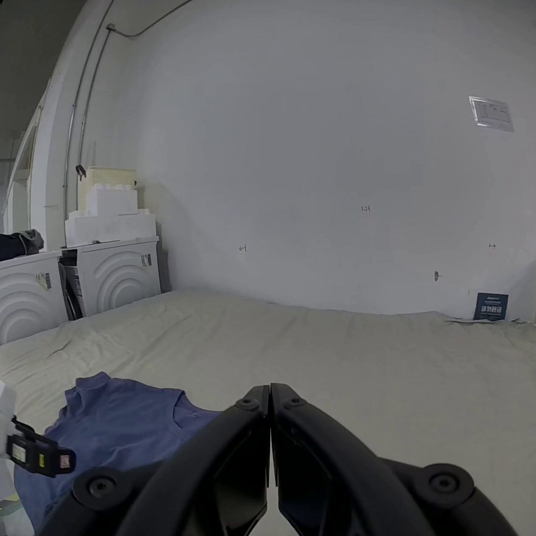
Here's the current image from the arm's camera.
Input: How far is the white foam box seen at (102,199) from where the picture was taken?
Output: 42.5 inches.
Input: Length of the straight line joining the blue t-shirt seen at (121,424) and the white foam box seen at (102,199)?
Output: 48.2 inches.
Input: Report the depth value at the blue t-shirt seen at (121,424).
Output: 14.5 inches.
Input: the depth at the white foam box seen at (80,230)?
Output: 38.3 inches.
